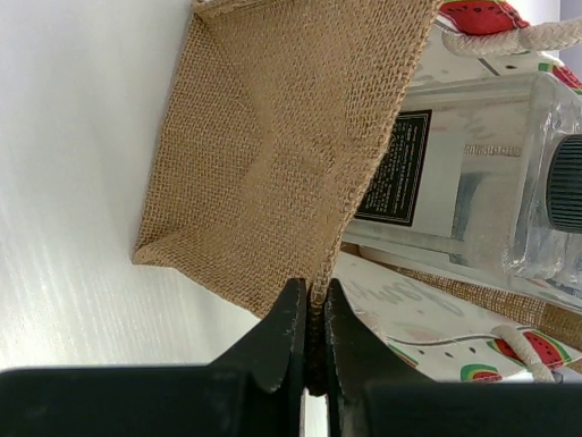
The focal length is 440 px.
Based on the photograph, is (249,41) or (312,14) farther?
(249,41)

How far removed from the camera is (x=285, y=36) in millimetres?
169

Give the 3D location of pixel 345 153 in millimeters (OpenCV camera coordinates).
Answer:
(16, -19, 132)

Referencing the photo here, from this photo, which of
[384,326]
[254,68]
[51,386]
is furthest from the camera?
[384,326]

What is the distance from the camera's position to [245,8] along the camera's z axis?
0.189 m

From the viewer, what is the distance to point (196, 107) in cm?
21.6

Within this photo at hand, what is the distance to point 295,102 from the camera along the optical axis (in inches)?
6.32

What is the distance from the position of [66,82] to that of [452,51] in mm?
164

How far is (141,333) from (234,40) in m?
0.156

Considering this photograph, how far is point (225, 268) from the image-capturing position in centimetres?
17.4

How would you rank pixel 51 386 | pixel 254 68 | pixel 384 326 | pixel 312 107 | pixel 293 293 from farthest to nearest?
1. pixel 384 326
2. pixel 254 68
3. pixel 312 107
4. pixel 293 293
5. pixel 51 386

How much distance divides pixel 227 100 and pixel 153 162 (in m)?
0.055

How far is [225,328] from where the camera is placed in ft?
0.886

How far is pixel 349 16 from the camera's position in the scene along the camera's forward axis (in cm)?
14.0

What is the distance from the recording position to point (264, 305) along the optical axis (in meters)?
0.149

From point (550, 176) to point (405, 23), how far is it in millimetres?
77

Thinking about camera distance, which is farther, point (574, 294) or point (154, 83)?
point (154, 83)

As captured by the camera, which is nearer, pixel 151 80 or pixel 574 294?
pixel 574 294

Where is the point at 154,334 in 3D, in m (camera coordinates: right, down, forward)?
(-0.074, 0.063, 0.243)

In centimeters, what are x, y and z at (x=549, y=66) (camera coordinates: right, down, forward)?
(9.5, -5.6, 16.0)

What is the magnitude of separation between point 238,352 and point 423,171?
14.1 centimetres

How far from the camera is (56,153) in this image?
0.667 ft

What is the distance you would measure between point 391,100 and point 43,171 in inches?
6.31
